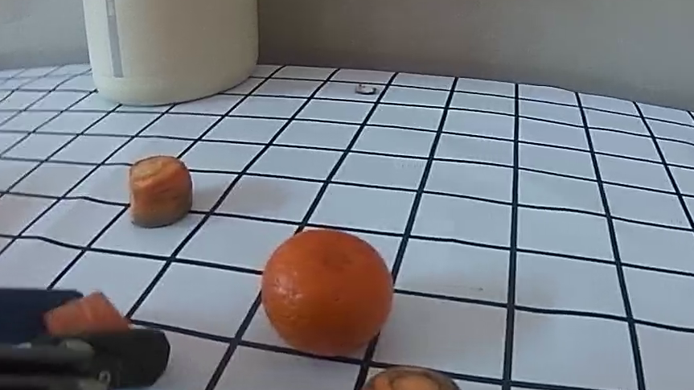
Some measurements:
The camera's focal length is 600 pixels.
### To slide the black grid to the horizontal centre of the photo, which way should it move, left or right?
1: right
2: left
2: left

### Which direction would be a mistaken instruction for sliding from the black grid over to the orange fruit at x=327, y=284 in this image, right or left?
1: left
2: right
2: right

